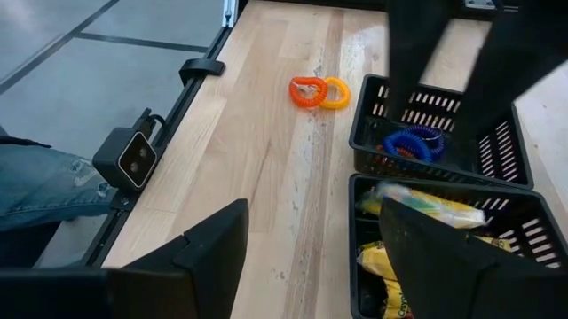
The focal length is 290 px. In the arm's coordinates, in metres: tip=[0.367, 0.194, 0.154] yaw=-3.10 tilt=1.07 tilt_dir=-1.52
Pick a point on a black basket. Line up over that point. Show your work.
Black basket: pixel (524, 222)
Going straight down, the gripper lands at: (304, 310)
Error right in the picture ≈ 0.184 m
Error up in the picture ≈ 0.057 m
Picture right, in the arm's axes = (cos(yaw), sin(yaw)) = (cos(-3.10), sin(-3.10)) = (-0.999, -0.042)
Picture up, in the arm's axes = (-sin(yaw), cos(yaw)) = (0.042, -0.999)
Move = error right × picture right + error up × picture up = 0.184 × (-0.999, -0.042) + 0.057 × (0.042, -0.999) = (-0.181, -0.065) m
Goal = tip + move = (0.367, 0.194) + (-0.181, -0.065) = (0.186, 0.129) m
Length of the move = √((-0.181)² + (-0.065)²) = 0.192 m
Already lined up (within 0.02 m)? 0.192 ≥ 0.02, so no
